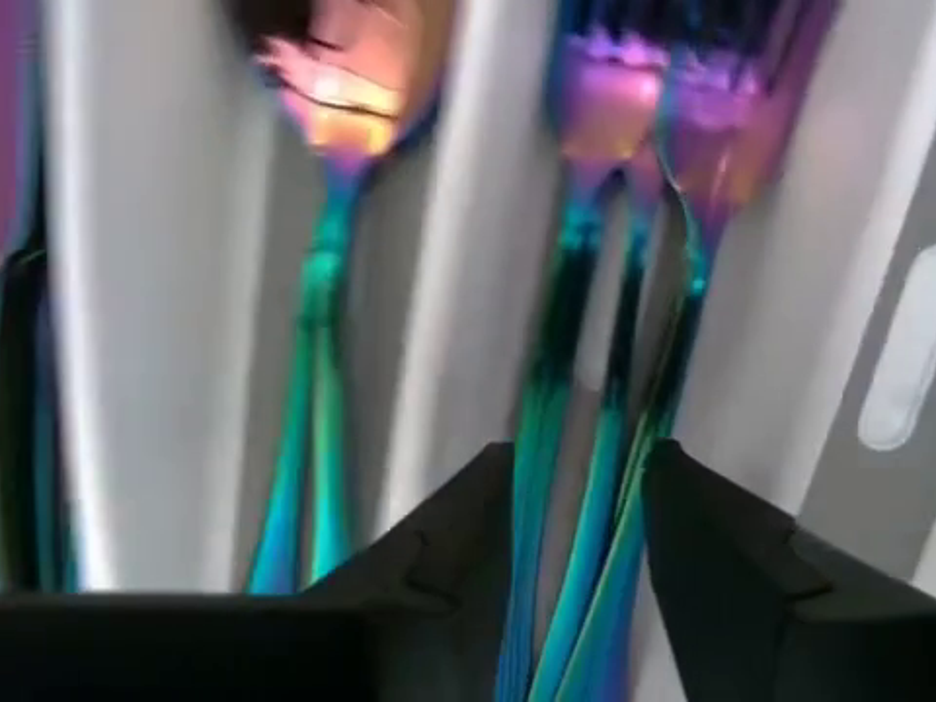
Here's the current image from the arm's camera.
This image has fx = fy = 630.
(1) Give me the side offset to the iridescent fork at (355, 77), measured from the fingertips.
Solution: Left by 39 mm
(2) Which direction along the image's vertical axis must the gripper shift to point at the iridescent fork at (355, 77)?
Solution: Up
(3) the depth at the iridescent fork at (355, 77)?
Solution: 110 mm
